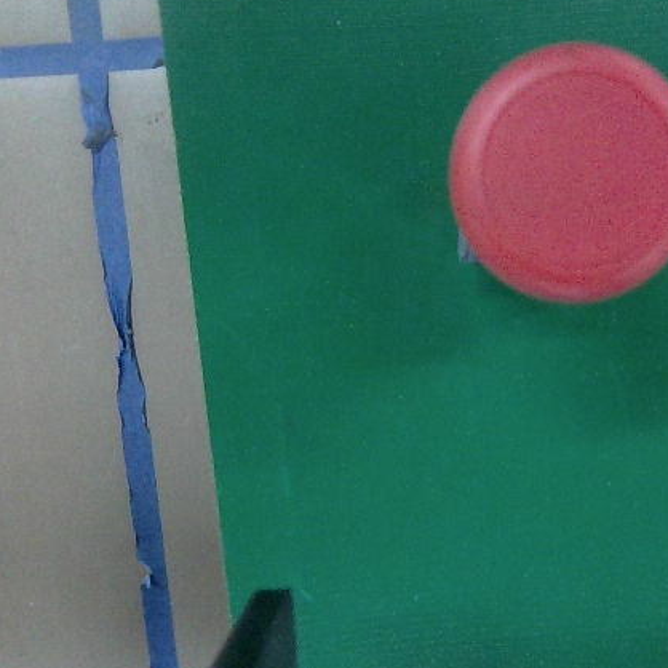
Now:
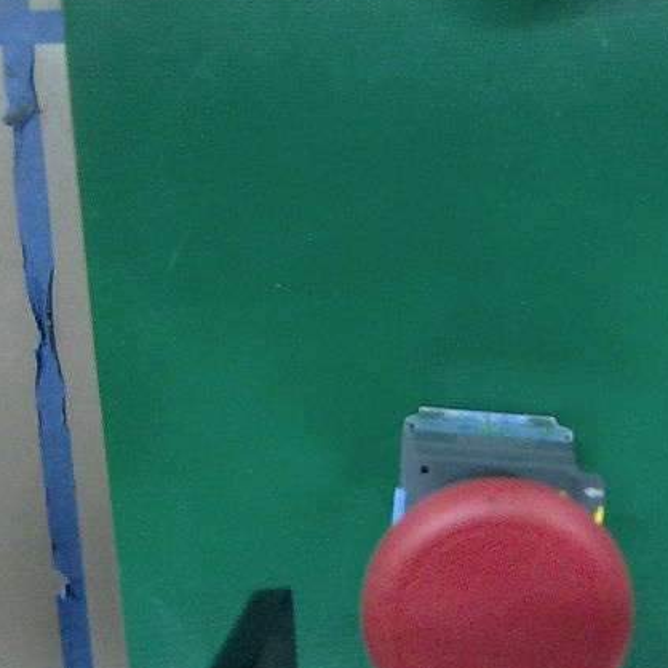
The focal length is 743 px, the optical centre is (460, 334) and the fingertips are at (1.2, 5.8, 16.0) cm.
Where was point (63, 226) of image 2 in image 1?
[140, 241]
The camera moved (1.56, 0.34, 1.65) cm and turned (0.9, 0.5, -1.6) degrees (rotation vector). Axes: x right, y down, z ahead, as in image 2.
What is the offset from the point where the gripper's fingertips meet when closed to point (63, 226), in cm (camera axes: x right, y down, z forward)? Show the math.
Same point in image 1: (140, 241)
Lens distortion: small
Corrected for the turn = (140, 241) rotated by (-0.9, -0.5, 1.6) degrees = (135, 244)
Parallax in x = 135 - 63 = 72 px
Pixels from centre = 135 - 460 = -325 px
Depth = (focal length * move right - pixels from centre * move ahead) / parallax = (743 * 1.56 - (-325) * 1.65) / 72 = (1159.08 - (-536.25)) / 72 = 1695.33 / 72 = 23.5 cm
Right of the camera = (x - centre x) * depth / focal length = (63 - 460) * 23.5 / 743 = -12.6 cm
Down from the camera = (y - centre y) * depth / focal length = (226 - 334) * 23.5 / 743 = -3.4 cm
From the fingertips = (right, down, depth) - fingertips = (-12.6, -3.4, 23.5) - (1.2, 5.8, 16.0) = (-13.8, -9.2, 7.5) cm
Between the fingers? no
